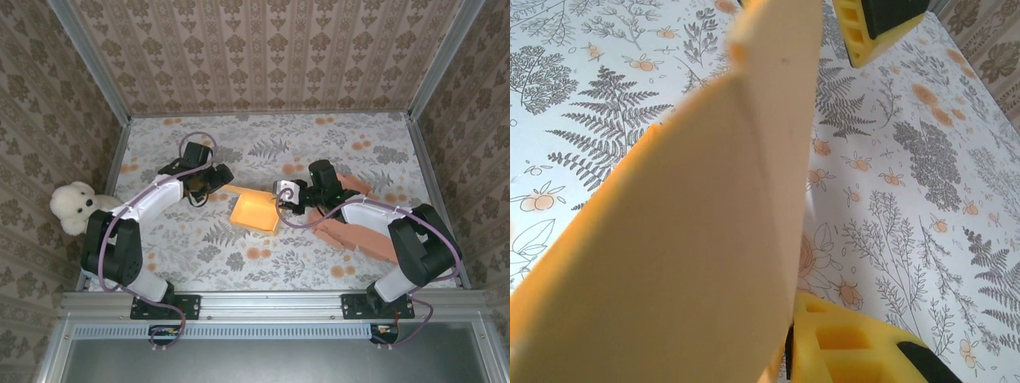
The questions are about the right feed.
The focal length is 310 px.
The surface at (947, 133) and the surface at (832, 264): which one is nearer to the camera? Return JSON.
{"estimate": "surface at (832, 264)"}
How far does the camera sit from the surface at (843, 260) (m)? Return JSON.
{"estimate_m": 0.242}
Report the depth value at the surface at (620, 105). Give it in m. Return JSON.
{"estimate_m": 0.254}
